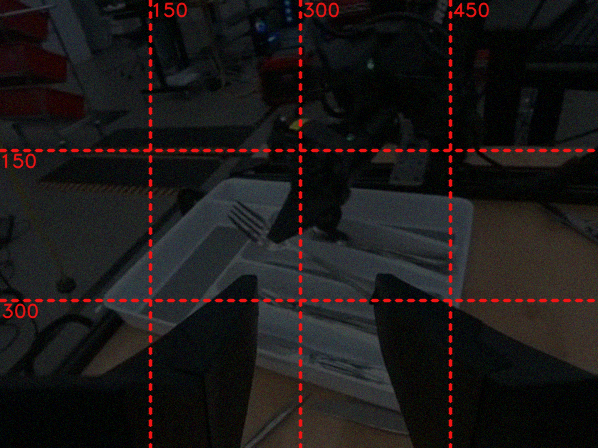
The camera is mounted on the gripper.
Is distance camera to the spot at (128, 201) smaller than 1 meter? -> No
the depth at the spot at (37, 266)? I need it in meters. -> 2.13
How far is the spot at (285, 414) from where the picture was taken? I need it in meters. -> 0.37
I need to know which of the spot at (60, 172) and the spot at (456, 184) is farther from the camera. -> spot at (60, 172)
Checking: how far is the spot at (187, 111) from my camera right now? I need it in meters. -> 3.83
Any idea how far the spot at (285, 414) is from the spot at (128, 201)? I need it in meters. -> 2.49
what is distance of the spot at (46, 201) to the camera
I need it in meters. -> 2.73
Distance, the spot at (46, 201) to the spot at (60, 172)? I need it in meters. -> 0.45
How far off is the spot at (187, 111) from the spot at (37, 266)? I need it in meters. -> 2.18
